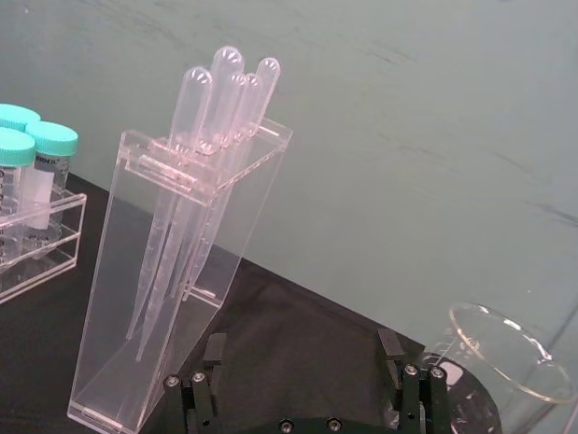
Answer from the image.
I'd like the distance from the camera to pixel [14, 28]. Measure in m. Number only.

0.81

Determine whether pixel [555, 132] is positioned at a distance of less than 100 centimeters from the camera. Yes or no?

Yes.

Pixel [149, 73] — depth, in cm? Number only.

78

